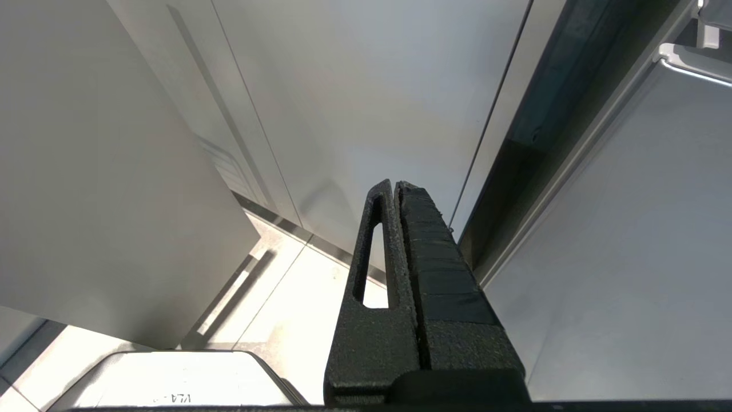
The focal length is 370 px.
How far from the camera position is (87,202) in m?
0.456

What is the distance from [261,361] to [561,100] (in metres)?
0.562

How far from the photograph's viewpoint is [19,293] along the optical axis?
448 millimetres

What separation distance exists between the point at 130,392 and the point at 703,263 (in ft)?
2.378

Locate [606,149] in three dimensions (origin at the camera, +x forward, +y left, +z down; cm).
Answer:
(17.3, -11.4, -2.8)

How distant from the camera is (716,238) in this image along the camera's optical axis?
0.582ft

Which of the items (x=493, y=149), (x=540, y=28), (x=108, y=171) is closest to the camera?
(x=540, y=28)

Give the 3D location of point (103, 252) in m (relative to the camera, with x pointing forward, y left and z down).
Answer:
(0.515, 0.374, 0.062)

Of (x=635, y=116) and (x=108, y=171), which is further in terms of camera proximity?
(x=108, y=171)

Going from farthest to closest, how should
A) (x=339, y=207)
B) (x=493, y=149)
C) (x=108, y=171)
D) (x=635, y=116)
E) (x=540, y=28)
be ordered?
1. (x=339, y=207)
2. (x=108, y=171)
3. (x=493, y=149)
4. (x=540, y=28)
5. (x=635, y=116)

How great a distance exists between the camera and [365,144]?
1.434 feet

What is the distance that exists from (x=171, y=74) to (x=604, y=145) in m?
0.593

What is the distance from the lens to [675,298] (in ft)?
0.741

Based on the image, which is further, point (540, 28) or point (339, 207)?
point (339, 207)

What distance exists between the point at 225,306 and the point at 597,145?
0.865 m

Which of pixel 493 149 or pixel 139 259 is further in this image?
pixel 139 259

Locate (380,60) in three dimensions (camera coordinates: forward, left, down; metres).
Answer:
(0.317, -0.011, -0.128)

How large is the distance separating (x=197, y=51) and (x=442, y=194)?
36.0cm

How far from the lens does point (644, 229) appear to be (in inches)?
7.77

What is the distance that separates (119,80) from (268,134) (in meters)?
0.196

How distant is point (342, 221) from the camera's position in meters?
0.680

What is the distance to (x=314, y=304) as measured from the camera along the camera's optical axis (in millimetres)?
864

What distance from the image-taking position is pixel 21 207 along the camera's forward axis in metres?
0.396
